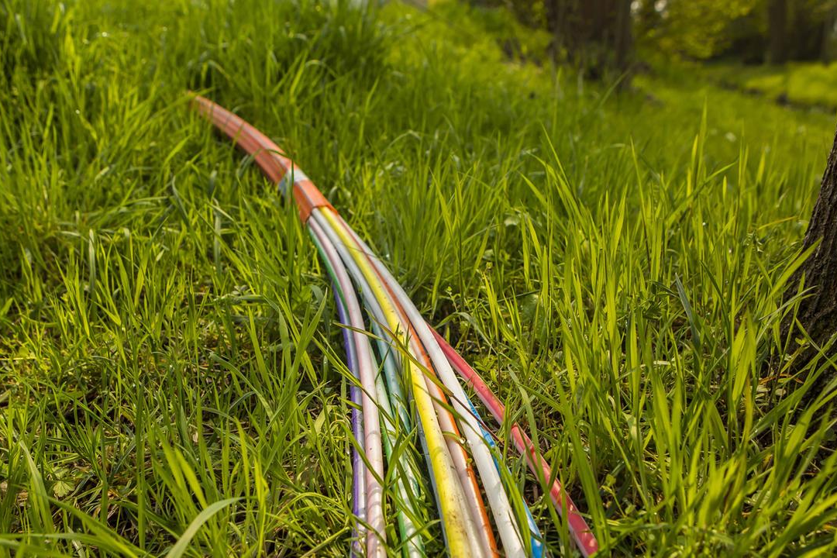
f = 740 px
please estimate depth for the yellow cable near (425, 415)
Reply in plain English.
The depth is 966 millimeters.

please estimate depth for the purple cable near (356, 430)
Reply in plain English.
The depth is 1003 millimeters.

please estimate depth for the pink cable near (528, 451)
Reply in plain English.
The depth is 848 millimeters.

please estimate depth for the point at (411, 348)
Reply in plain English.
The depth is 1092 millimeters.

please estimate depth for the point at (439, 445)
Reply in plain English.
The depth is 927 millimeters.

